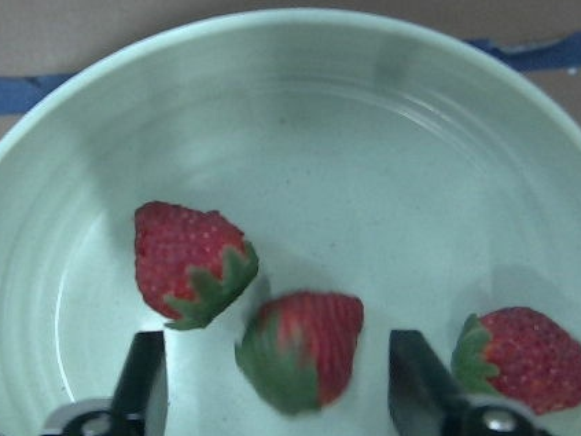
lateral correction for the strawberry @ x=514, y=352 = right
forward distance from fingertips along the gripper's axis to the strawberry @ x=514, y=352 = 0.015 meters
